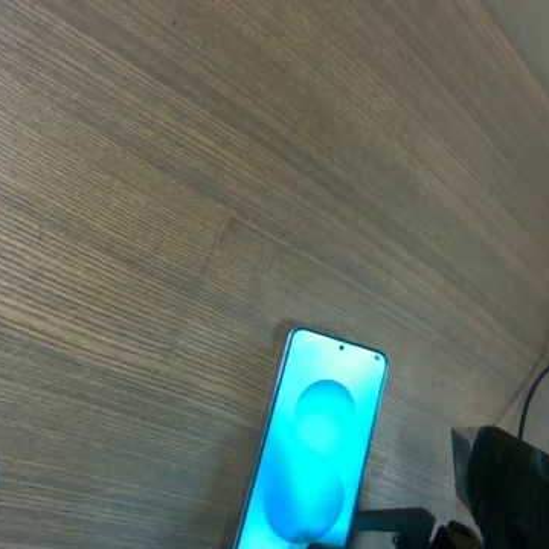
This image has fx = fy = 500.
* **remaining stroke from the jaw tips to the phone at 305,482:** 5.4 inches
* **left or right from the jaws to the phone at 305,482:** right
